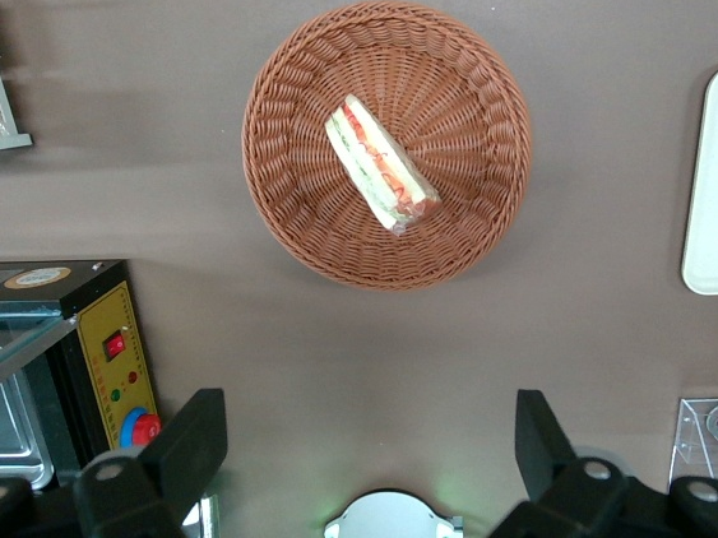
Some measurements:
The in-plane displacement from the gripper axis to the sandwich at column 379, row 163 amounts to 1.6 centimeters to the left and 7.1 centimeters up.
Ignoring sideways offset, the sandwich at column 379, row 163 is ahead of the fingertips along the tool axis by 31.8 centimeters.
